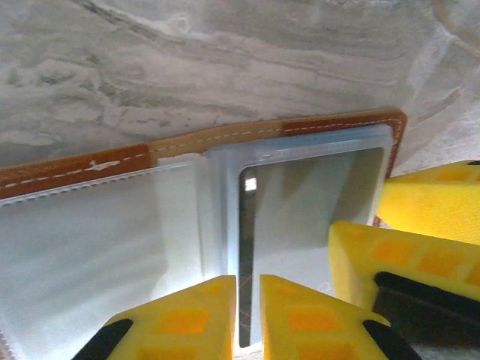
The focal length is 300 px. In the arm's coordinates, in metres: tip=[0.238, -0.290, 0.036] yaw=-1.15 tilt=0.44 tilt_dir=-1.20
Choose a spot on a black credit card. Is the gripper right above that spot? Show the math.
Black credit card: pixel (246, 247)
Spot straight below the gripper: (233, 267)
Offset right in the image ~ 0.005 m
Offset up in the image ~ 0.008 m
Image right, in the arm's axes = (cos(yaw), sin(yaw)) = (cos(-1.15), sin(-1.15)) = (0.408, -0.913)
Image up, in the arm's axes = (-sin(yaw), cos(yaw)) = (0.913, 0.408)
Move = offset right * image right + offset up * image up = 0.005 * (0.408, -0.913) + 0.008 * (0.913, 0.408) = (0.009, -0.001) m
Goal = tip + move = (0.238, -0.290) + (0.009, -0.001) = (0.247, -0.291) m
Distance to move = sqrt(0.009**2 + (-0.001)**2) = 0.009 m
Lined up (within 0.02 m)? 0.009 < 0.02, so yes
